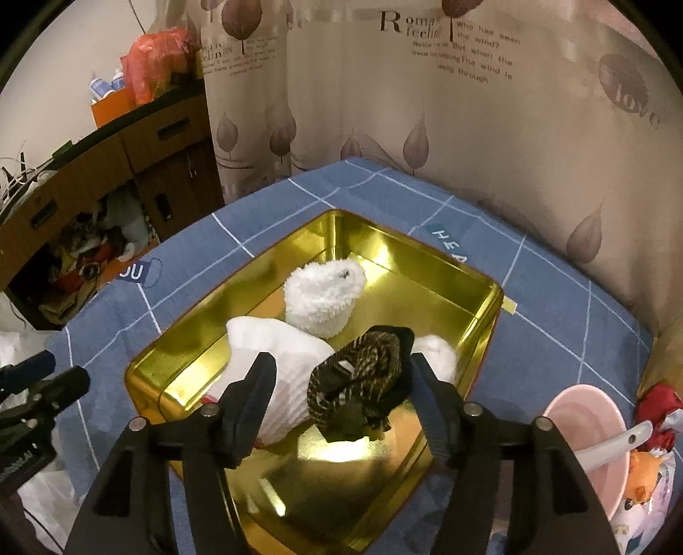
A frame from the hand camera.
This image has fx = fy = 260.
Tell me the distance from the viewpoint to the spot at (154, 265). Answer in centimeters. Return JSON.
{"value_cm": 25.0}
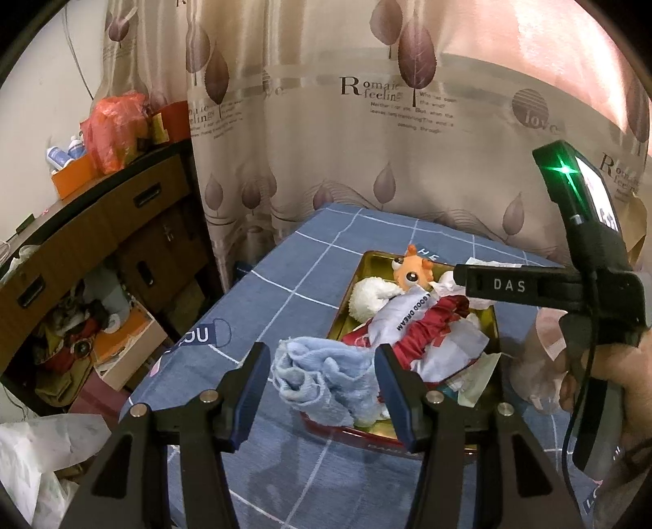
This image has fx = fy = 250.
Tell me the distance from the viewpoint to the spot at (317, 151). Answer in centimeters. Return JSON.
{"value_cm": 48.8}
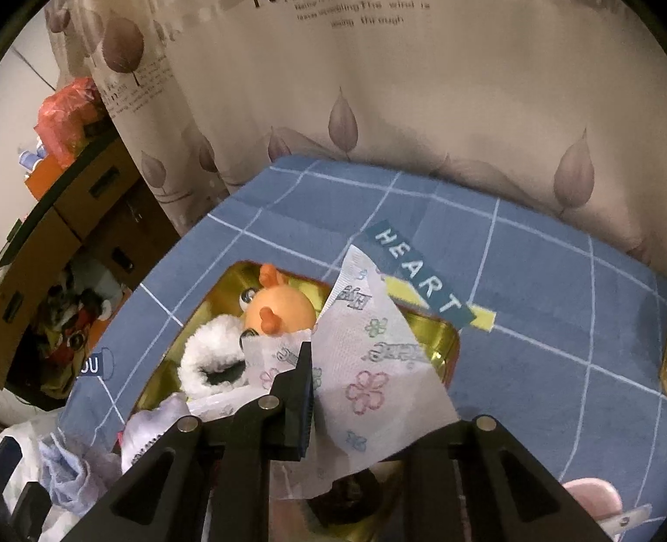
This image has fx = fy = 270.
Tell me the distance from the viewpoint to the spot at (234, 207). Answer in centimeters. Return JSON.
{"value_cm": 32.7}
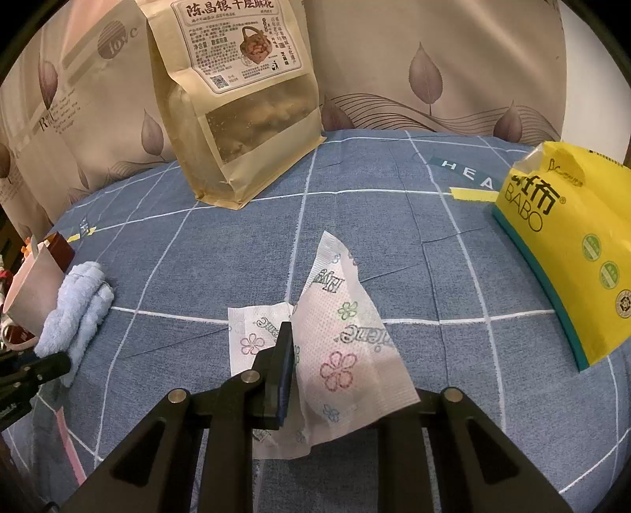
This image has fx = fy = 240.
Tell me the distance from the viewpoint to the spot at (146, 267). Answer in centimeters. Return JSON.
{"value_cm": 18.2}
